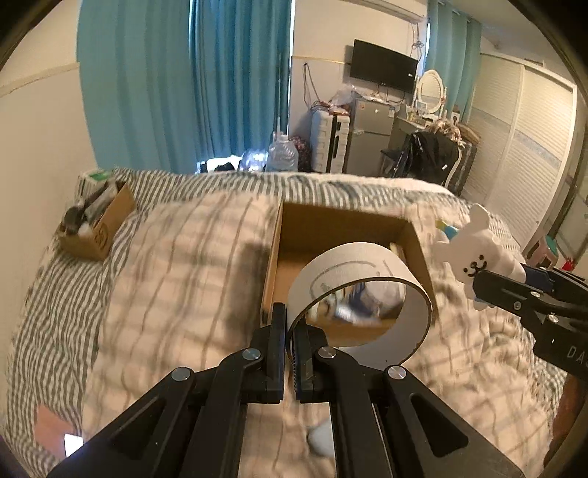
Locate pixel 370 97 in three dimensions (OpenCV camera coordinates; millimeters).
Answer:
(742, -1368, 1672)

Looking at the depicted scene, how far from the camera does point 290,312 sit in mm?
99

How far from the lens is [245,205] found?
16.96 inches

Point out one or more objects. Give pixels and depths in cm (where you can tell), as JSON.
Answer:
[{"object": "smaller cardboard box", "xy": [99, 224], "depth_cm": 37.2}, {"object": "white cardboard ring", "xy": [361, 277]}, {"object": "open cardboard box", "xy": [273, 254]}]

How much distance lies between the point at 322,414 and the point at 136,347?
25.1cm

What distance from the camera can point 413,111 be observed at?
1.725m

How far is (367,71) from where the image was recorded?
5.274 feet

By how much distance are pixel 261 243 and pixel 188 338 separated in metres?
0.199

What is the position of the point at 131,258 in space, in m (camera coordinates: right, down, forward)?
(-0.293, 0.024, 0.342)

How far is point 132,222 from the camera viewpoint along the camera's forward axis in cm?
46.0

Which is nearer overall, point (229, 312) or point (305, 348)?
point (305, 348)

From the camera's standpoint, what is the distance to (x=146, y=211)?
49.1 cm

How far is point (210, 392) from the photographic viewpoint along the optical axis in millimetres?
52

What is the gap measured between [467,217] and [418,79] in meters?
2.030

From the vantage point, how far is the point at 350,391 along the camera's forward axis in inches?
2.09

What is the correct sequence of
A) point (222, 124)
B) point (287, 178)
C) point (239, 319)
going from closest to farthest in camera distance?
1. point (239, 319)
2. point (287, 178)
3. point (222, 124)

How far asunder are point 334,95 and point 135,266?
2.232 meters

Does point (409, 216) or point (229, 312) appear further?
point (409, 216)
